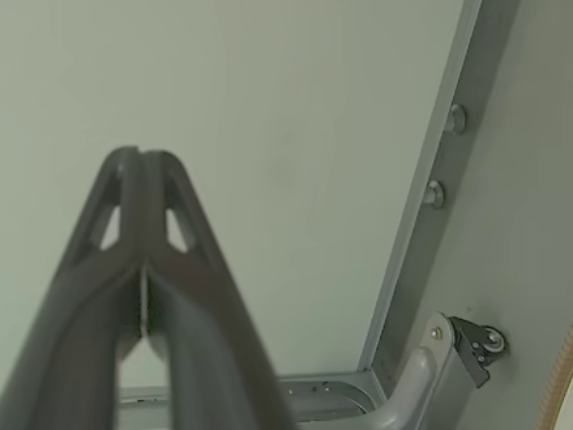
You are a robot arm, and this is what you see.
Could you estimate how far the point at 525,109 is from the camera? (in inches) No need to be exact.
30 in
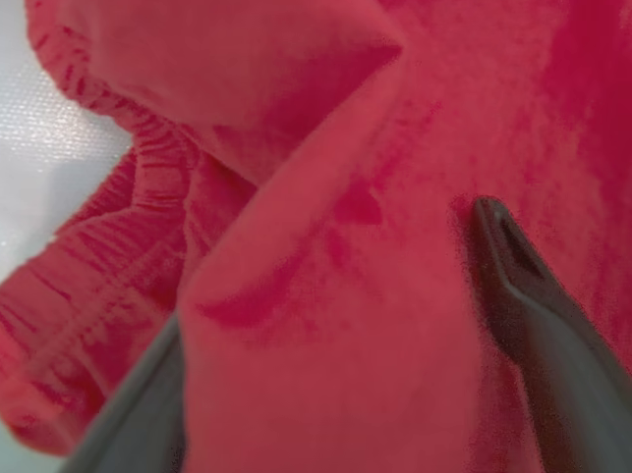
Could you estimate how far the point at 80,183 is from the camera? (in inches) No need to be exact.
5 in
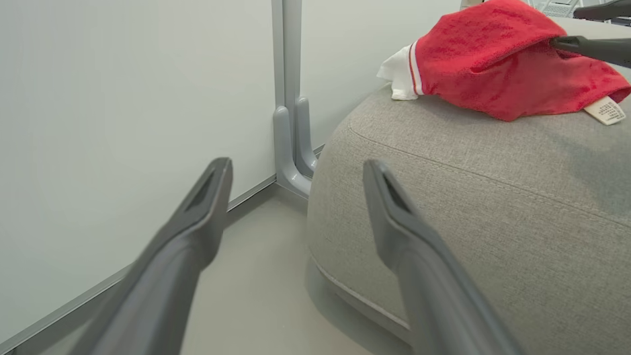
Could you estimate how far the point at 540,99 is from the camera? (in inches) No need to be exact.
14 in
